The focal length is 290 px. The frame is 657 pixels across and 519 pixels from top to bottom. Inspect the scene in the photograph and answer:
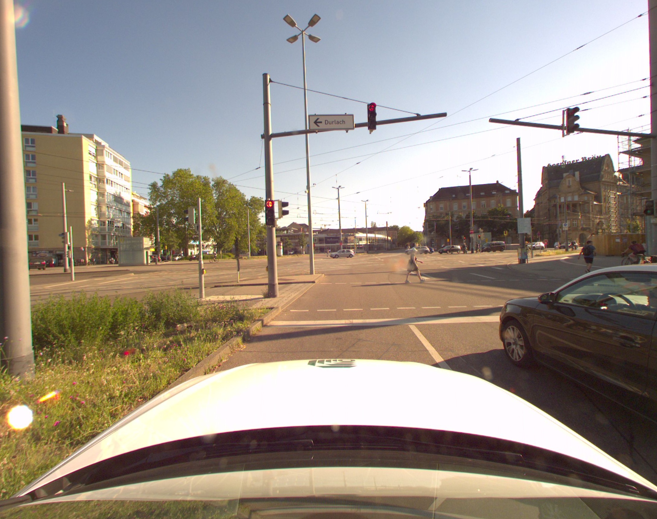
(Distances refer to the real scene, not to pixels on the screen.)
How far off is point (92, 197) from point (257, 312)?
6478 cm

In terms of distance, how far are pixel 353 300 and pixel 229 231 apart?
64.9m

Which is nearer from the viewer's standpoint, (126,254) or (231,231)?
(126,254)

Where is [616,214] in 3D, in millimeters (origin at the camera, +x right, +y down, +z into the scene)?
(32713, -5133, 32939)

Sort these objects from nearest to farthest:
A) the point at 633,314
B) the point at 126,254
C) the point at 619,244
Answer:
the point at 633,314, the point at 619,244, the point at 126,254

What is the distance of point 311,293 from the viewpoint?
10.3 metres

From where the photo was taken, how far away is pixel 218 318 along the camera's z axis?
5952 mm

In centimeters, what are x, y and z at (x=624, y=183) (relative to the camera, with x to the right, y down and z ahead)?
(2873, -734, 2799)

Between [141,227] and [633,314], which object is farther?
[141,227]

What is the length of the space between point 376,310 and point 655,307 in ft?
17.4

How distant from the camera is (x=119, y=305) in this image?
16.7ft

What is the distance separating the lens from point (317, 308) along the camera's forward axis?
761 cm

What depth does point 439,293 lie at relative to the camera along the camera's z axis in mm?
10025

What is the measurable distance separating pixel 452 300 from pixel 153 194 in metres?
69.2

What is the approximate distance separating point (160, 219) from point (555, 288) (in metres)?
67.2

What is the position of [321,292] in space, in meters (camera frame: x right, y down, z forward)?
(-0.27, 1.16, 10.54)

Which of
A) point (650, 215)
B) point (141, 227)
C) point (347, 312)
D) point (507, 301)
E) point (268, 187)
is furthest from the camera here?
point (141, 227)

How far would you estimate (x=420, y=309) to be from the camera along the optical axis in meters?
7.37

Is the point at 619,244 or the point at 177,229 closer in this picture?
the point at 619,244

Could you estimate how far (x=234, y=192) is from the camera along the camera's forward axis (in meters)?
72.0

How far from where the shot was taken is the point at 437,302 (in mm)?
8303

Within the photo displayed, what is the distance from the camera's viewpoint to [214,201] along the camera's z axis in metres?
70.9

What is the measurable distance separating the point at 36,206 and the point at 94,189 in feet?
28.6
